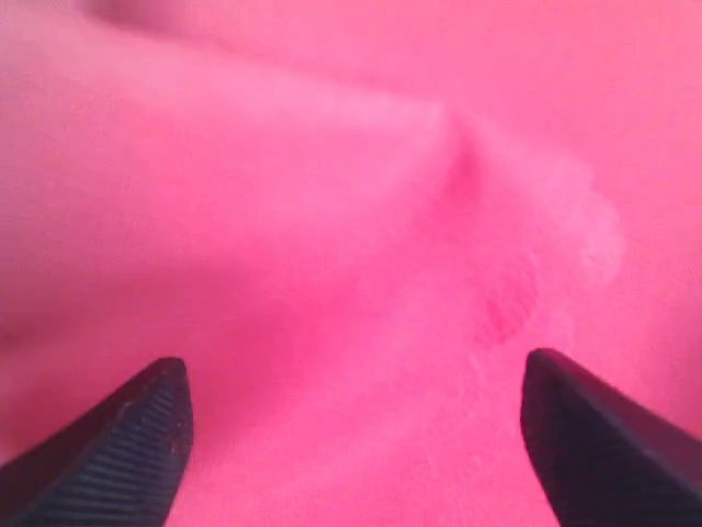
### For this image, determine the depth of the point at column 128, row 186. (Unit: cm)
14 cm.

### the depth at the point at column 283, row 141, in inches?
6 in.

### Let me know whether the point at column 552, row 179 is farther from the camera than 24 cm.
No.

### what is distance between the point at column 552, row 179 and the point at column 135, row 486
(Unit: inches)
5 in.

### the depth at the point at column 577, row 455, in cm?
8 cm.

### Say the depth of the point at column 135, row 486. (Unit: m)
0.07 m.

